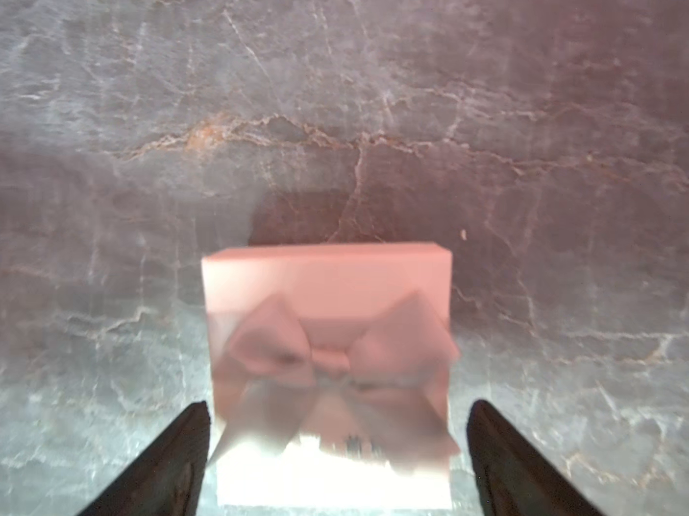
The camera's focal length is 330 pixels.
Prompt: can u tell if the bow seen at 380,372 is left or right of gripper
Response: right

